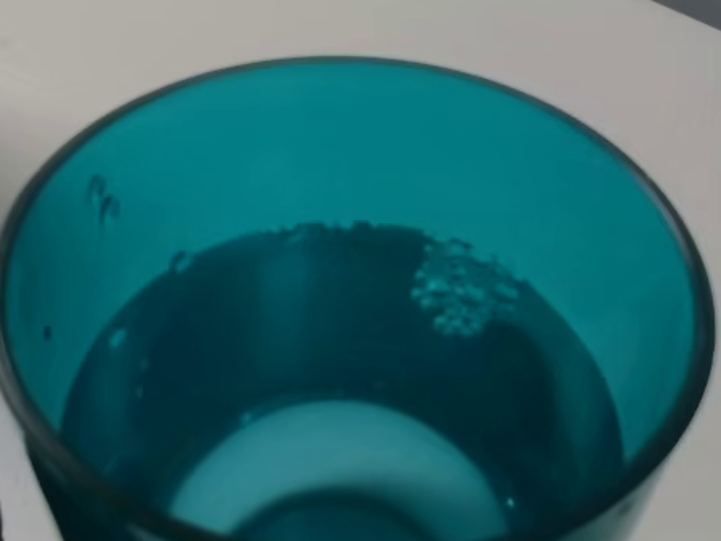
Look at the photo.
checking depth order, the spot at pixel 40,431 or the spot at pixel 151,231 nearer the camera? Looks like the spot at pixel 40,431.
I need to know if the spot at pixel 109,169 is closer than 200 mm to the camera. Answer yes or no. Yes
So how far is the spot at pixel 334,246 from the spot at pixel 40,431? Just about 60 mm.
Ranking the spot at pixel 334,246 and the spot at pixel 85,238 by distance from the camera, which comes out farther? The spot at pixel 334,246 is the farther one.
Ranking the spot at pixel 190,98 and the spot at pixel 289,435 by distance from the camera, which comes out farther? Probably the spot at pixel 289,435.
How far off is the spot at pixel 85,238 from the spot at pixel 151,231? I get 12 mm.
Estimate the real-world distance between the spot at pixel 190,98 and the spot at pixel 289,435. Around 63 mm.
